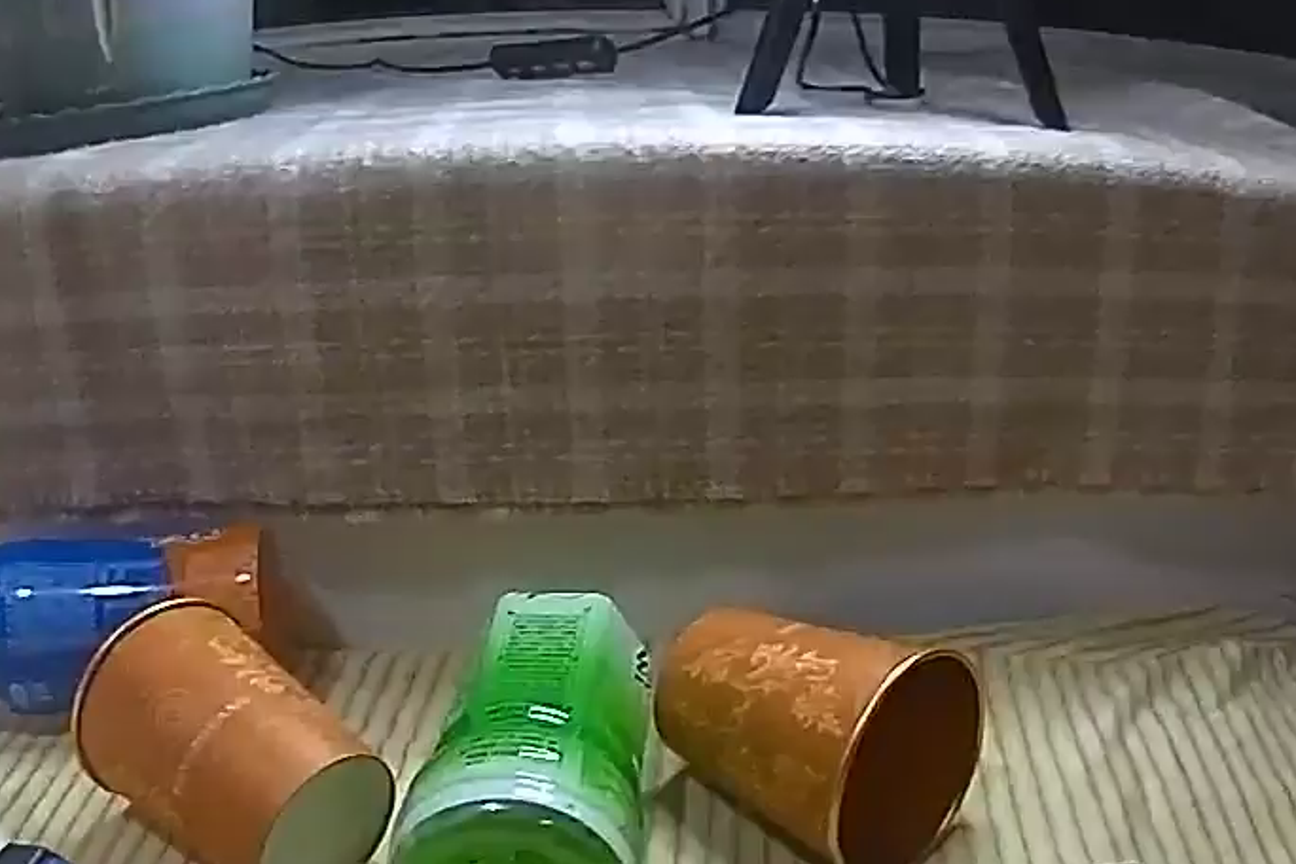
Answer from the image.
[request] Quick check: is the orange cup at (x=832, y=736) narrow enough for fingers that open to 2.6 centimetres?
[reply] No
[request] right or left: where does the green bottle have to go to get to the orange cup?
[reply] Right
